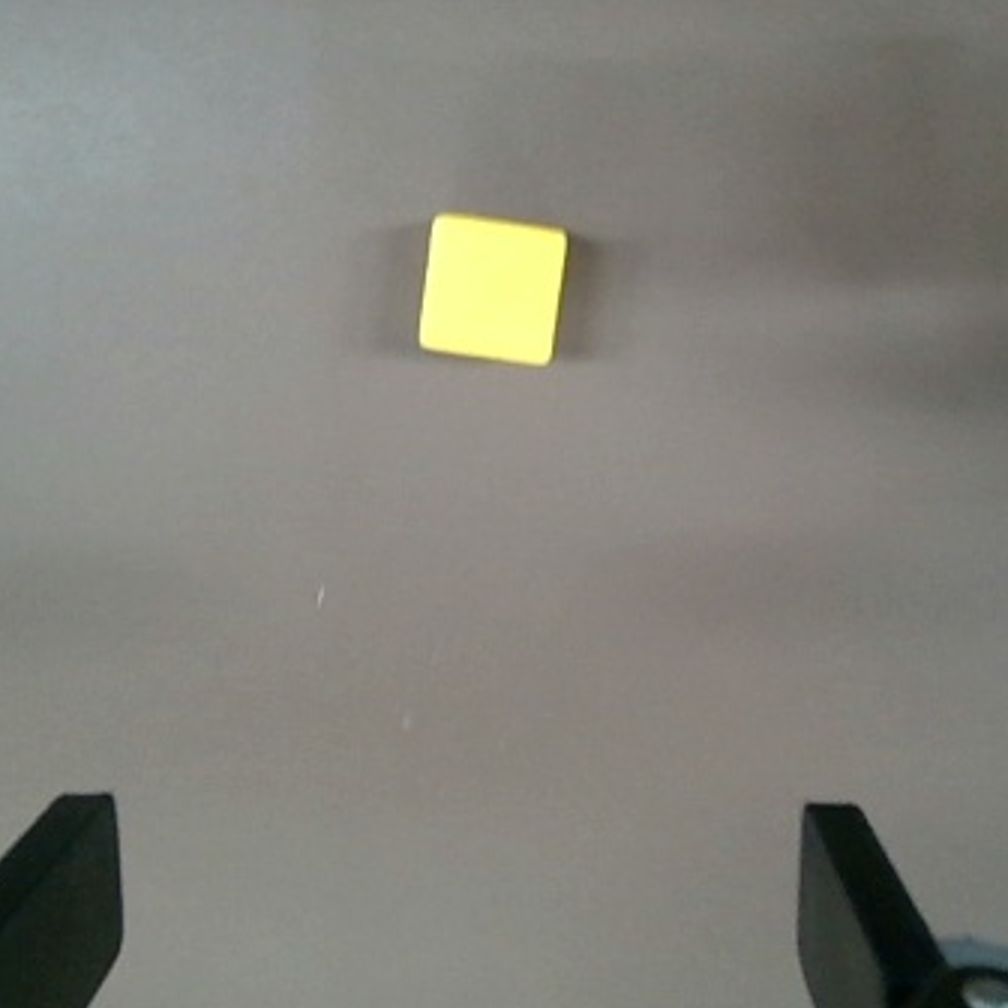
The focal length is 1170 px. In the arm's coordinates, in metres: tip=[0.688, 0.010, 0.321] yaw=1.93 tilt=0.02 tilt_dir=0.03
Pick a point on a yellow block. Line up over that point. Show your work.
Yellow block: pixel (490, 307)
Going straight down, the gripper lands at: (519, 446)
Error right in the picture: about -0.009 m
Error up in the picture: about 0.061 m
Picture right, in the arm's axes = (cos(yaw), sin(yaw)) = (cos(1.93), sin(1.93)) = (-0.352, 0.936)
Picture up, in the arm's axes = (-sin(yaw), cos(yaw)) = (-0.936, -0.352)
Move = error right * picture right + error up * picture up = -0.009 * (-0.352, 0.936) + 0.061 * (-0.936, -0.352) = (-0.054, -0.030) m
New position = tip + move = (0.688, 0.010) + (-0.054, -0.030) = (0.634, -0.020) m
Length of the move = sqrt((-0.054)^2 + (-0.030)^2) = 0.062 m
Lined up before moving (within 0.02 m)? 0.062 >= 0.02, so no
